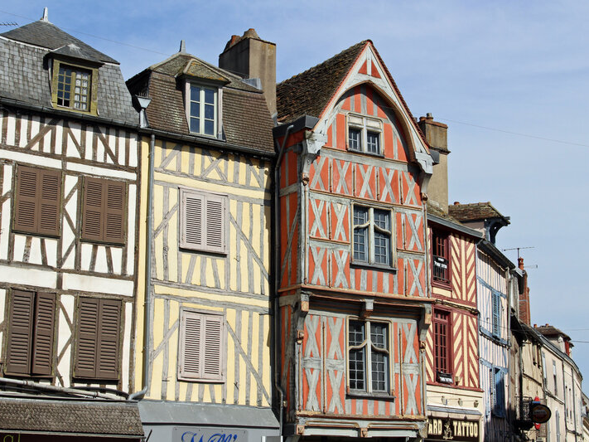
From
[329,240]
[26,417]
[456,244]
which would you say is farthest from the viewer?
[456,244]

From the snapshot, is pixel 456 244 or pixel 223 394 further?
pixel 456 244

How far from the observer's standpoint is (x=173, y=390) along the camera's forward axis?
19122mm

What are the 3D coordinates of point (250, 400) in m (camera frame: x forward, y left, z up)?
(20.10, 0.88, -3.61)

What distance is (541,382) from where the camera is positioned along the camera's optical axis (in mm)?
37669

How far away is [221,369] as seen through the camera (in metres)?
19.9

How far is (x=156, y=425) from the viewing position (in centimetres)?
1855

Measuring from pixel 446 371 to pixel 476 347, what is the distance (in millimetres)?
1784

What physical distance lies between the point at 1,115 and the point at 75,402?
5343 millimetres

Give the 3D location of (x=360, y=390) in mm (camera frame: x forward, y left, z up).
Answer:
(20883, -1383, -3526)

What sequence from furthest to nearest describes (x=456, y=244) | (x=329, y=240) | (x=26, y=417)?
(x=456, y=244) > (x=329, y=240) > (x=26, y=417)

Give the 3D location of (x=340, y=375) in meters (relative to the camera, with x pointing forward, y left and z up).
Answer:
(20.59, -0.95, -3.17)

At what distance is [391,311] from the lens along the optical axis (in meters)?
21.6

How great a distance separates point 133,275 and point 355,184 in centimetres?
542

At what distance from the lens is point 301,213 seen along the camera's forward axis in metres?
20.7

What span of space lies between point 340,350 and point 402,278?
2269 millimetres

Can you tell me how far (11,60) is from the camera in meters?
18.8

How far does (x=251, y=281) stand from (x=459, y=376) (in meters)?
7.44

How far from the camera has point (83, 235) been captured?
1866 centimetres

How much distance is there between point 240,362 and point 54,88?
6.49 metres

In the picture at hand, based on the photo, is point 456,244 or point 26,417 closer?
point 26,417

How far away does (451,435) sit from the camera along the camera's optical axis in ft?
80.1

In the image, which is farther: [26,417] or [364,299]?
[364,299]
